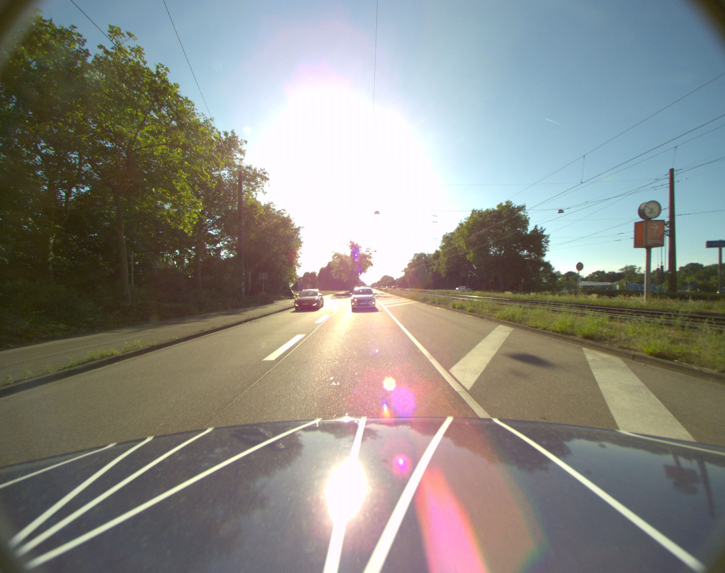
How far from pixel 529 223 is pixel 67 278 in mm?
67482

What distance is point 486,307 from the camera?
37.3 ft

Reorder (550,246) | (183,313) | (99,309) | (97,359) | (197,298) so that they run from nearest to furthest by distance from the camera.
(97,359)
(99,309)
(183,313)
(197,298)
(550,246)

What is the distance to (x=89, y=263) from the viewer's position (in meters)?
20.0

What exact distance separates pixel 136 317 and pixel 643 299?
24.6 meters

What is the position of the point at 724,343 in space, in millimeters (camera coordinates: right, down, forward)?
(6607, 1036, 4585)

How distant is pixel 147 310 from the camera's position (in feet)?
38.0

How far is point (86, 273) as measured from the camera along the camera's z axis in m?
16.4

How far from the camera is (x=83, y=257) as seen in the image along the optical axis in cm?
2016

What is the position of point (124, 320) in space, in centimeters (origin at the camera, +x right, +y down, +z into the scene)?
(-969, 140, 1044)

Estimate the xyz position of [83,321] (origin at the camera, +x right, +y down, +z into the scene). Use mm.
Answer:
(-9896, 1264, 9143)

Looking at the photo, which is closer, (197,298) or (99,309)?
(99,309)

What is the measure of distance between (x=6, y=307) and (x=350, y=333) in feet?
37.3

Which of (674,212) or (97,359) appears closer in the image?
(97,359)

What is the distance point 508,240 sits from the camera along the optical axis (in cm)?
4829

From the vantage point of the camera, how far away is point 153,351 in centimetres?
701

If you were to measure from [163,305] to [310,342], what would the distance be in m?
10.0

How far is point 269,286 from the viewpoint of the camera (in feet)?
135

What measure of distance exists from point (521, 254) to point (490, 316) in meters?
51.4

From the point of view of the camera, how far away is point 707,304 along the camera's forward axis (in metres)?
10.7

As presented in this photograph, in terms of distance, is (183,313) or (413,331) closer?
(413,331)

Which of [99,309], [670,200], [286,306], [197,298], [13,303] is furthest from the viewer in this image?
[670,200]

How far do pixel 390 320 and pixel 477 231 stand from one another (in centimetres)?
4958
